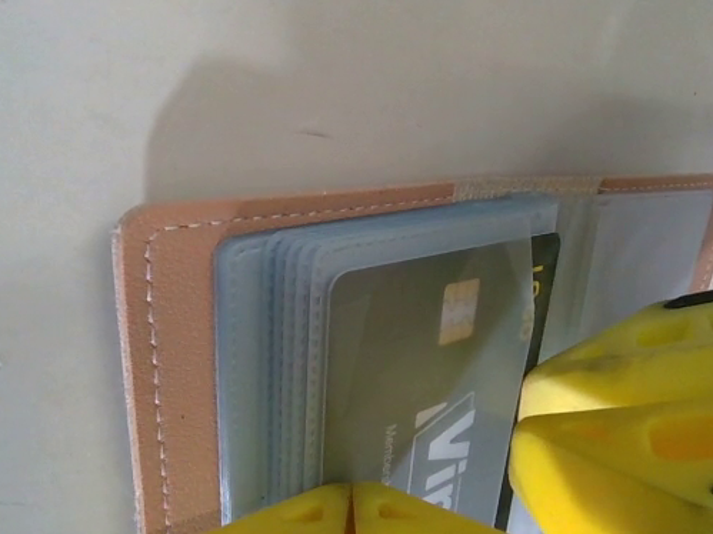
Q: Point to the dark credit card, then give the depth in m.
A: (x=410, y=347), 0.090 m
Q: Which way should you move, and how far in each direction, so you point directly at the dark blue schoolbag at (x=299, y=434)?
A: Dark blue schoolbag not visible
